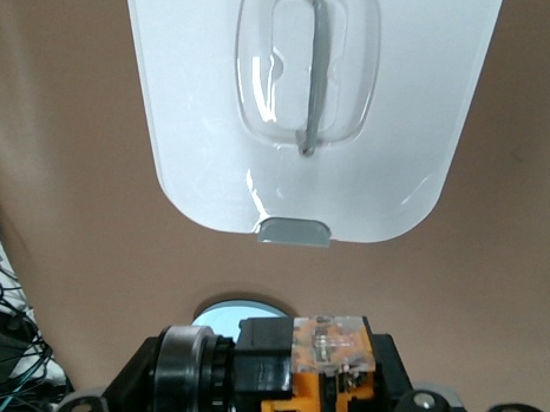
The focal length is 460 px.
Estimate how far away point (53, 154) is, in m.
0.564
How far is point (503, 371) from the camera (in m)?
0.802
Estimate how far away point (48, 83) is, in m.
0.503
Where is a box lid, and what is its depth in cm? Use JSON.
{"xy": [201, 18], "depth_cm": 30.1}
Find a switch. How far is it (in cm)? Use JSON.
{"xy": [295, 385], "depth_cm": 13.1}
